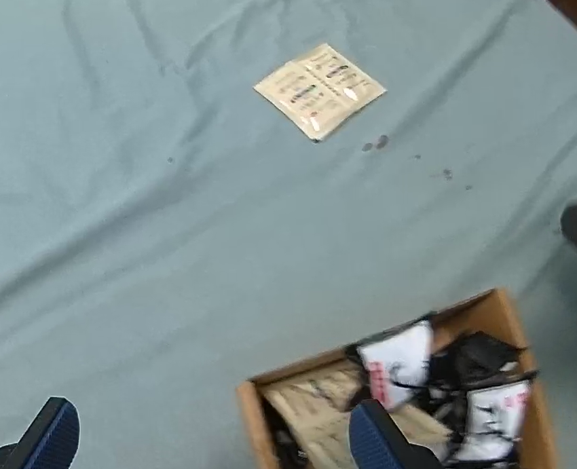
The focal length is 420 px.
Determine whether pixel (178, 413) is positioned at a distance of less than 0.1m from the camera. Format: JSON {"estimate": false}
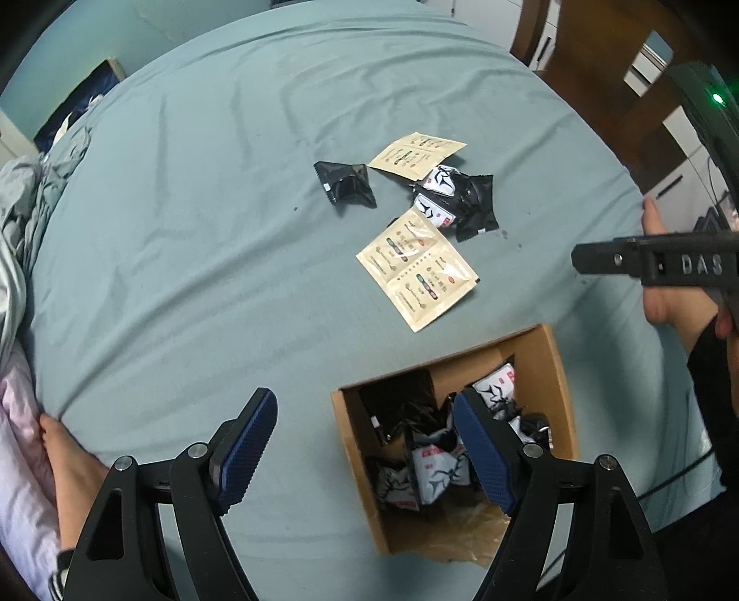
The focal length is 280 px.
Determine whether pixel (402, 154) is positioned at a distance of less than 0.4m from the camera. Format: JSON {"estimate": true}
